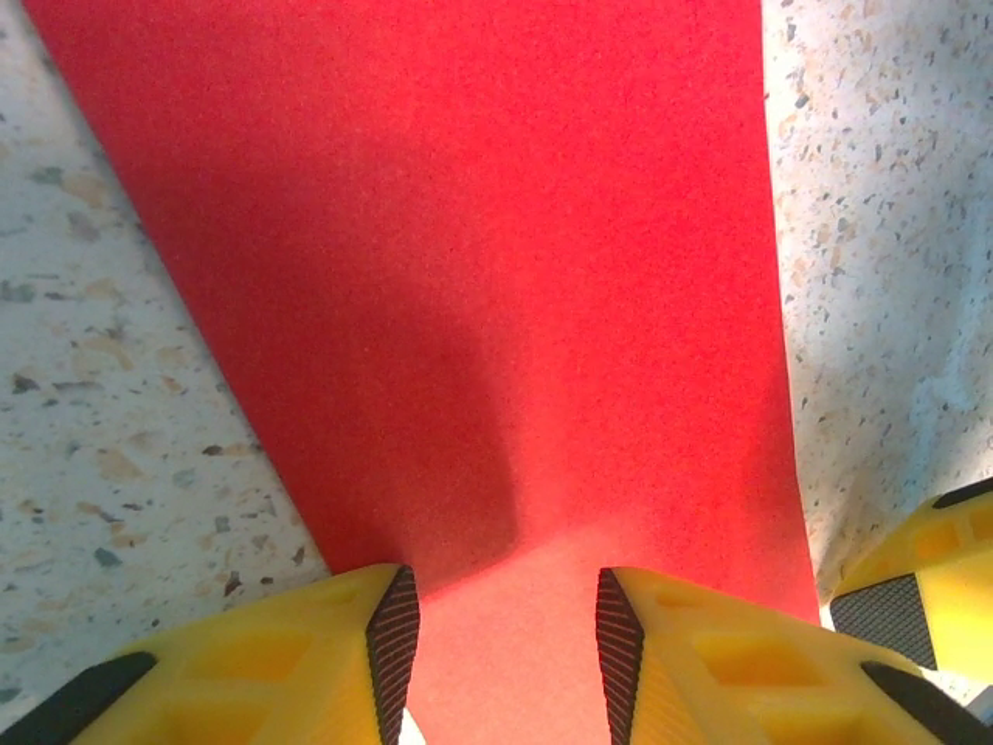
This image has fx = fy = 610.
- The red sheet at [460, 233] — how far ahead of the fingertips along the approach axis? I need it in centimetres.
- 1.5cm.
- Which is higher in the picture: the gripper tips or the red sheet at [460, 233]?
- The red sheet at [460, 233].
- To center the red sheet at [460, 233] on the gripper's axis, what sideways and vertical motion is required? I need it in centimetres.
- 0.7cm to the left; 5.2cm up.
